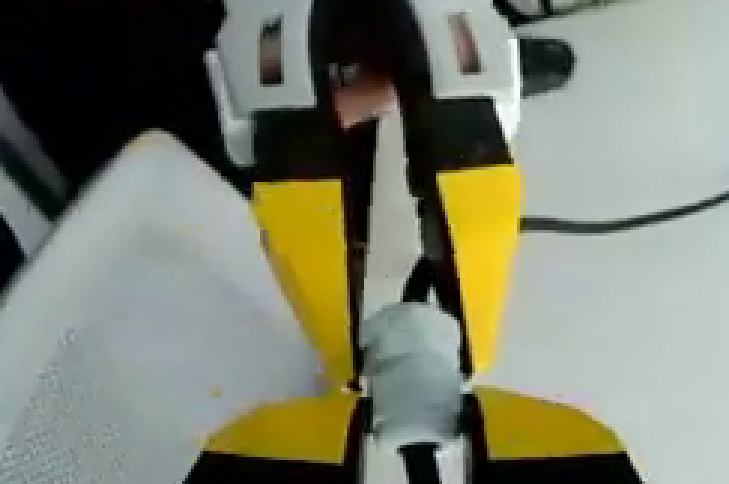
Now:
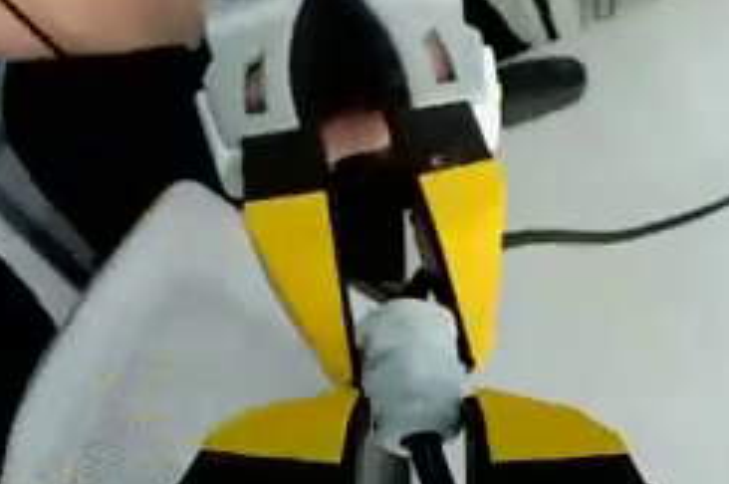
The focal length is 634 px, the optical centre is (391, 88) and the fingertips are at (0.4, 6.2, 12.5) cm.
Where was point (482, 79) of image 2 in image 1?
[508, 74]
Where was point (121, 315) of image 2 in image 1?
[90, 254]
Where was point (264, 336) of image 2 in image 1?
[233, 290]
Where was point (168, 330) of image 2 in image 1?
[137, 274]
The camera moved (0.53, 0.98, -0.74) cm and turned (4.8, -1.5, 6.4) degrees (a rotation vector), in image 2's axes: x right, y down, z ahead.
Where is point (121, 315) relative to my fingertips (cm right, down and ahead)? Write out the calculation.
In image 1: (90, 254)
Lens distortion: too large to triangulate
Depth by eye ≈ 27.9 cm
Right of the camera ≈ -13.4 cm
Down from the camera ≈ 11.3 cm
Offset = (right, down, depth) - fingertips = (-13.4, 11.3, 27.9) - (0.4, 6.2, 12.5) = (-13.8, 5.1, 15.4) cm
Between the fingers? no
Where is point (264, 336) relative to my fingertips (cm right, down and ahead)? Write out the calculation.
In image 1: (233, 290)
Lens distortion: too large to triangulate
Depth by eye ≈ 33.7 cm
Right of the camera ≈ -7.2 cm
Down from the camera ≈ 14.2 cm
Offset = (right, down, depth) - fingertips = (-7.2, 14.2, 33.7) - (0.4, 6.2, 12.5) = (-7.6, 8.0, 21.2) cm
Between the fingers? no
